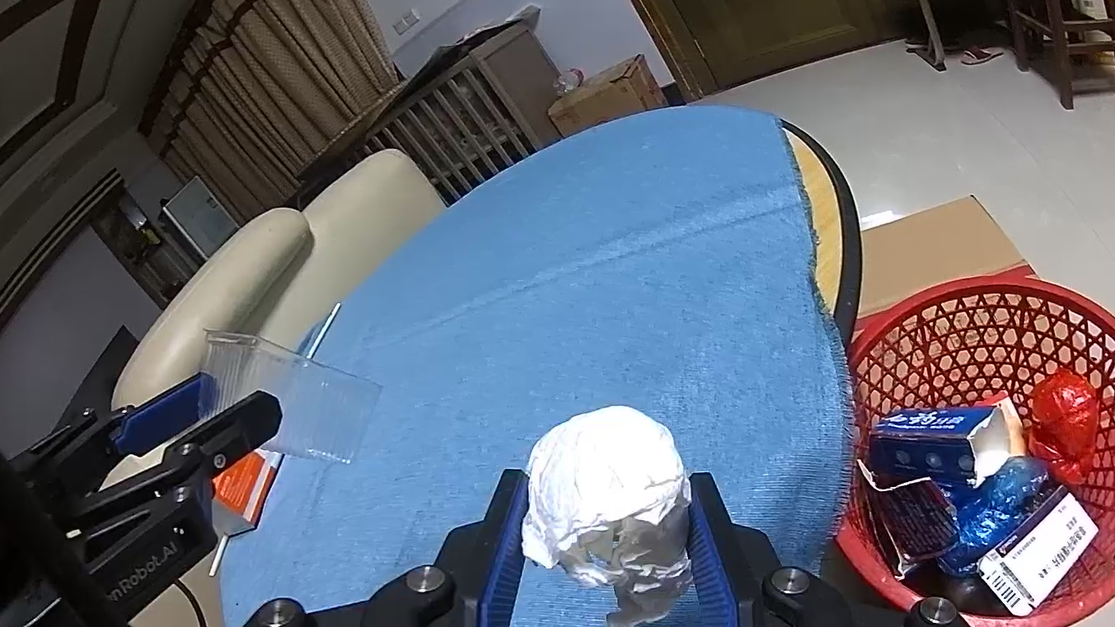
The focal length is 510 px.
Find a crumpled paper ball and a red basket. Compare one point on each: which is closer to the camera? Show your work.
Crumpled paper ball: at (607, 501), depth ~ 9.3 cm
Red basket: at (1004, 305), depth ~ 27.1 cm
Compare the depths: 9.3 < 27.1
Answer: crumpled paper ball
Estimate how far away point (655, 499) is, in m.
0.09
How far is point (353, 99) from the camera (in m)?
2.70
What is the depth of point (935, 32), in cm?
138.1
